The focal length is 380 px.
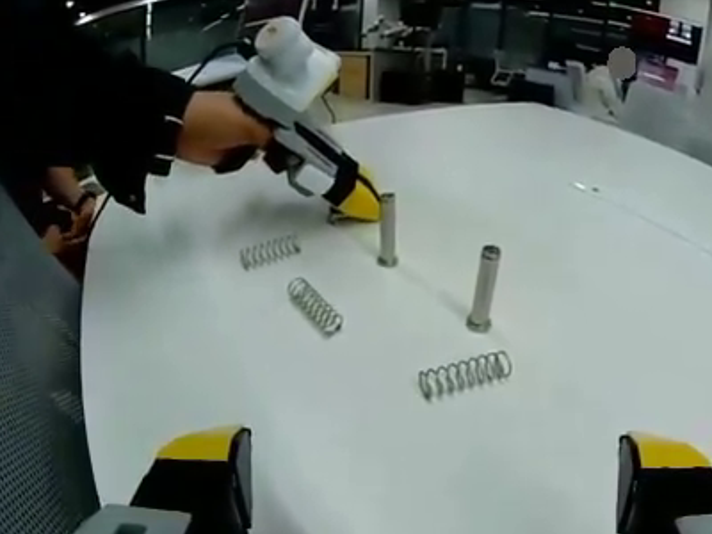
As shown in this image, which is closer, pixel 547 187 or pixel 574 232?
pixel 574 232

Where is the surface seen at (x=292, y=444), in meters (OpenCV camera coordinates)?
(-0.035, 0.089, 0.176)

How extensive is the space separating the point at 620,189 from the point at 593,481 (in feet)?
1.51

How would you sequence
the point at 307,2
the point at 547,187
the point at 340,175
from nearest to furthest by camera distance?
the point at 340,175 < the point at 547,187 < the point at 307,2

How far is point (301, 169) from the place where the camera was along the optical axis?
30.4 cm

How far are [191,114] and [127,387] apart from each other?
0.21 metres

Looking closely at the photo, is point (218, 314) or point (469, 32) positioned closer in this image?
point (218, 314)

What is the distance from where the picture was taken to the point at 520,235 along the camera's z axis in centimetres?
33.3

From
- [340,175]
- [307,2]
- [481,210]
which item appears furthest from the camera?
[307,2]

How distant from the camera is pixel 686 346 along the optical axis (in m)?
0.19

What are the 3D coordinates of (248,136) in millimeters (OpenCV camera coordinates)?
(-91, -105, 287)

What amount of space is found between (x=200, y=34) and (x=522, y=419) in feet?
20.36

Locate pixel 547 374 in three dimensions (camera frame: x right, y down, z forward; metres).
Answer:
(0.112, 0.065, 0.197)

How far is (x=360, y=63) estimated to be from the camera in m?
4.54

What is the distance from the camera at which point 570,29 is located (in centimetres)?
365.6

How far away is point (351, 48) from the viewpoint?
16.332 feet

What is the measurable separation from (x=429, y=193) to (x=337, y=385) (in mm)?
279

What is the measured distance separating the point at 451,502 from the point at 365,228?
0.845 feet

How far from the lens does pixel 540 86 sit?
3.52 metres

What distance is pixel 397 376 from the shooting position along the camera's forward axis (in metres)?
0.21

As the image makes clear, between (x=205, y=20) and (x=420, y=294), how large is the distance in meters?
6.18

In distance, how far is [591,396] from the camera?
17.8 cm

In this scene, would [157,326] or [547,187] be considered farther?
[547,187]
